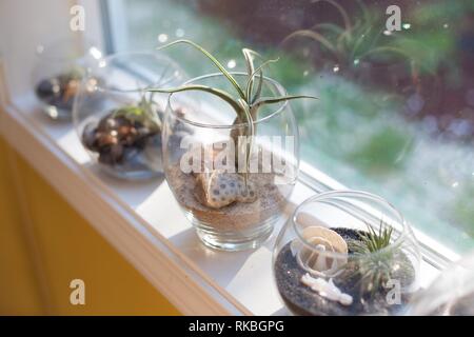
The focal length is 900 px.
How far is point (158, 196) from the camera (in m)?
0.873
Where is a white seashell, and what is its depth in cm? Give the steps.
Pixel: (320, 251)
Endpoints: (293, 240), (346, 261)
Span in pixels = √((346 - 293)² + (261 - 240)²) = 57 px
Physical span ≈ 4.3 cm
Distance from the camera = focal length × physical span / span in pixels = 900 × 4.3 / 57 = 67.9 cm
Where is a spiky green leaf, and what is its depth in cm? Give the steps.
Pixel: (205, 90)
Endpoints: (149, 88), (239, 104)
Span in pixels = √((239 - 149)² + (104 - 88)²) = 91 px
Physical span ≈ 7.4 cm
Distance from the camera = focal length × physical span / span in pixels = 900 × 7.4 / 91 = 73.2 cm
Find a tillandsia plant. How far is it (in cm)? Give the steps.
Pixel: (238, 99)
Endpoints: (188, 40), (249, 169)
Span in pixels = √((249 - 188)² + (169 - 40)²) = 143 px
Physical span ≈ 11.4 cm
Distance from the camera = focal length × physical span / span in pixels = 900 × 11.4 / 143 = 71.7 cm
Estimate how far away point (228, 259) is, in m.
0.783
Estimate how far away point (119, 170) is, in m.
0.883
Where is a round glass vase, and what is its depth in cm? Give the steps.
Pixel: (223, 163)
Endpoints: (213, 75), (247, 248)
Span in pixels = √((247 - 213)² + (248 - 75)²) = 176 px
Physical span ≈ 14.4 cm
Distance from the camera = focal length × physical span / span in pixels = 900 × 14.4 / 176 = 73.6 cm
